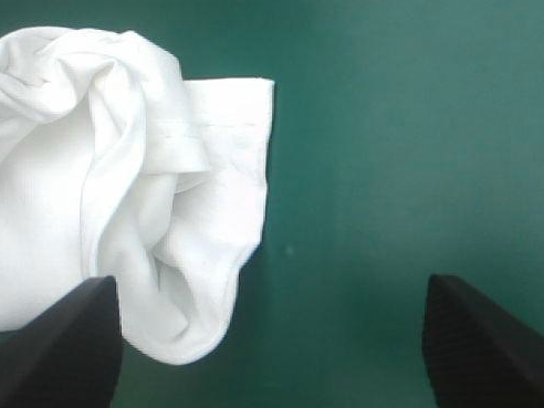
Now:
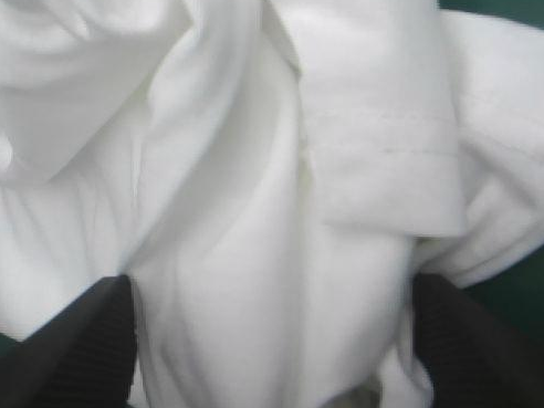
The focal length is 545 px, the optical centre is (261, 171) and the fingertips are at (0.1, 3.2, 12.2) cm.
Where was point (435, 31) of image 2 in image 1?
[182, 89]
